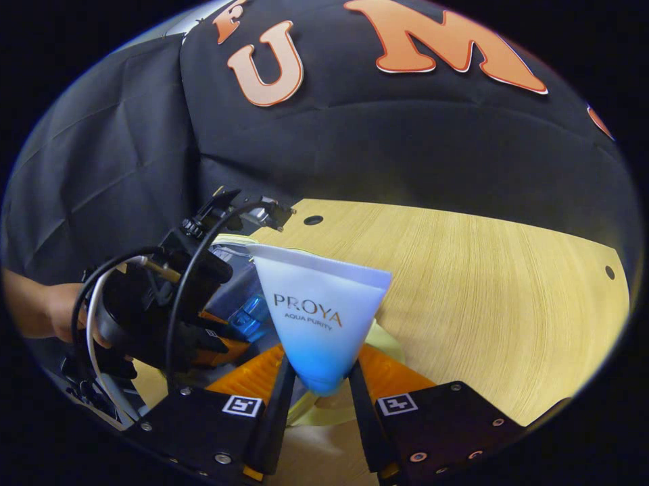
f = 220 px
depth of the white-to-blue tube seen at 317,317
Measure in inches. 3.2 in
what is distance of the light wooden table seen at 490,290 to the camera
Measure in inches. 10.6 in
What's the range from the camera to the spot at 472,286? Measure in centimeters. 29.0 cm
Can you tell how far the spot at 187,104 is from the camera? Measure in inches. 22.6 in
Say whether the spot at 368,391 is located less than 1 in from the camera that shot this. no
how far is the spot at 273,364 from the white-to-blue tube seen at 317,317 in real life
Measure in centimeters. 5.6 cm
